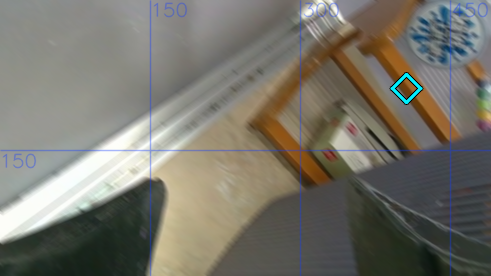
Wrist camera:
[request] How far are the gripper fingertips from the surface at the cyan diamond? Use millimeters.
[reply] ~201 mm
